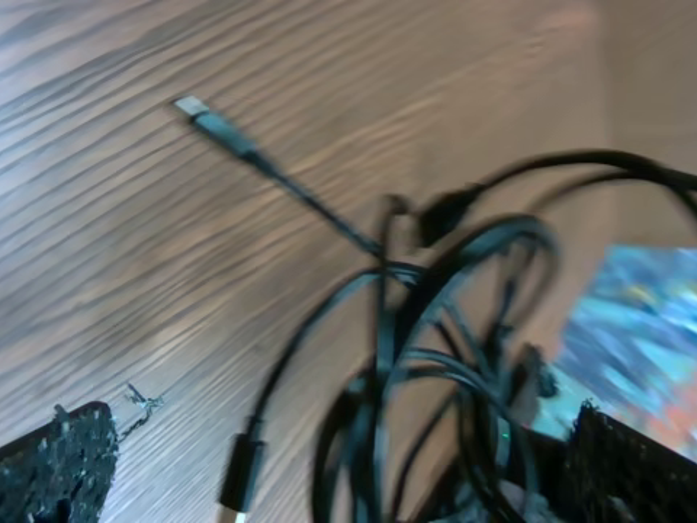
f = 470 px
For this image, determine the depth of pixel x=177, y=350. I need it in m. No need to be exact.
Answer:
0.27 m
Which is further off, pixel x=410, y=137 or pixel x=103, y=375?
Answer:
pixel x=410, y=137
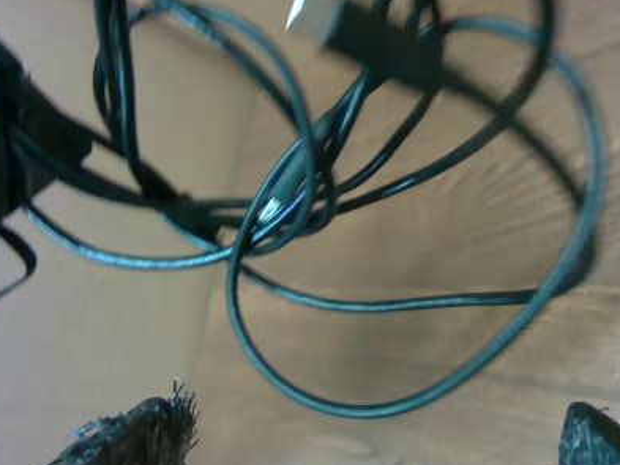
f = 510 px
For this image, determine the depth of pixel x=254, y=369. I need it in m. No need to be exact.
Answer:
0.73 m
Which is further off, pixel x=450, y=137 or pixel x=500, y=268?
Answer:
pixel x=450, y=137
